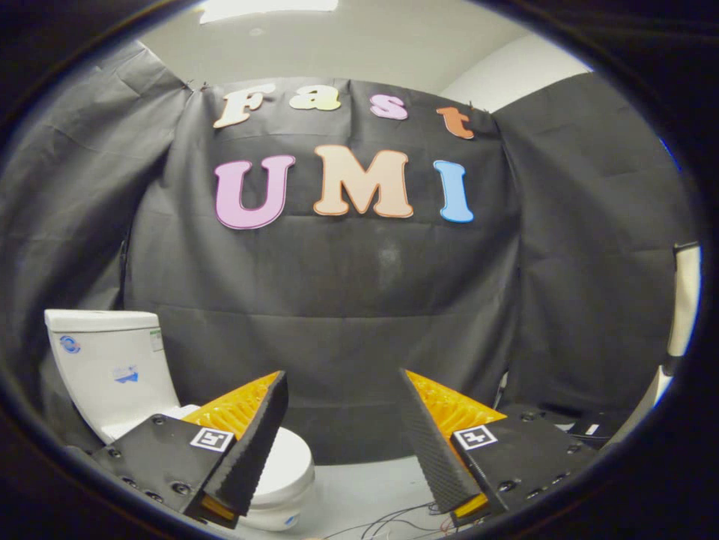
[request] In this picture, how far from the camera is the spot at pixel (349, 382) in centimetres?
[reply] The spot at pixel (349, 382) sits 73.3 cm from the camera.
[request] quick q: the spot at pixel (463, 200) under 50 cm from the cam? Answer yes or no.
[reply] no
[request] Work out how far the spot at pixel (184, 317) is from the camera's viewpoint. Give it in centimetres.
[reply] The range from the camera to the spot at pixel (184, 317) is 67.0 cm.
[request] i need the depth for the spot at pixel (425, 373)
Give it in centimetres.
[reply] From the viewpoint of this photo, the spot at pixel (425, 373) is 76.5 cm away.
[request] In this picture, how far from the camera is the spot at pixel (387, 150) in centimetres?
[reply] From where the picture was taken, the spot at pixel (387, 150) is about 82.2 cm away.
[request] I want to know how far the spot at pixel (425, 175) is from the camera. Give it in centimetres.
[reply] In this image, the depth of the spot at pixel (425, 175) is roughly 84.4 cm.
